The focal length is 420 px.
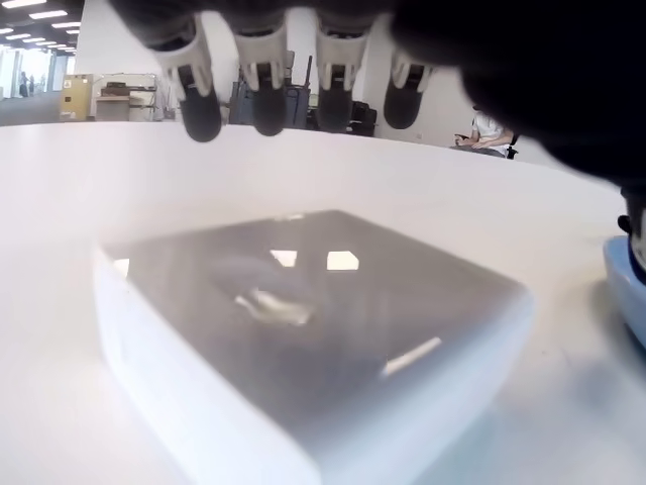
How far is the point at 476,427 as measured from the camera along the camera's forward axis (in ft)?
0.25

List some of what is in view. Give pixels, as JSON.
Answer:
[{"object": "charger", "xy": [303, 334]}]

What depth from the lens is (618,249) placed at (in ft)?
0.44
